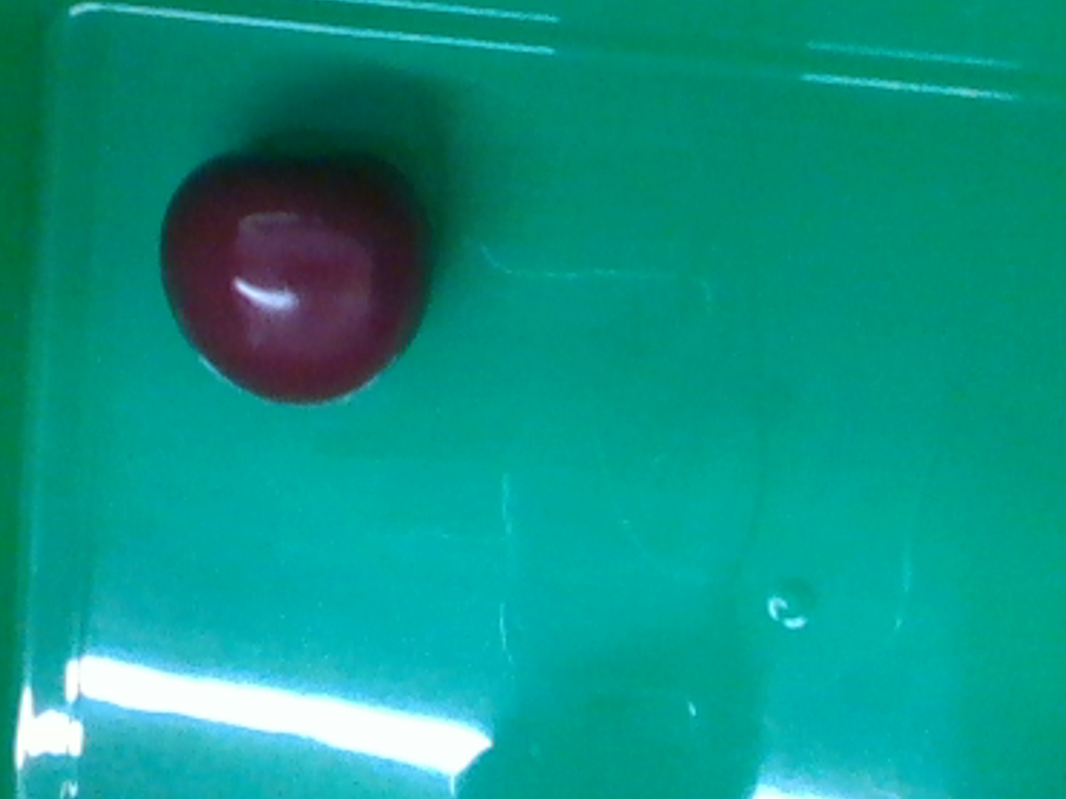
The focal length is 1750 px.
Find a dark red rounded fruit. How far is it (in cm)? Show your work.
Location: (291, 257)
Endpoints: (165, 278), (426, 278)
Span in the image = 426 - 165 = 261 px
Real span: about 5.1 cm
Distance from the camera = focal length * real span / span in the image = 1750 * 5.1 / 261 = 34.2 cm
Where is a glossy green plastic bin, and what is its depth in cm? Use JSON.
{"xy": [849, 584], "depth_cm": 38.8}
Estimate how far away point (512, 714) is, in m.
0.396
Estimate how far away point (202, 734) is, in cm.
39.9
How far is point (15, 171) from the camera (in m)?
0.368
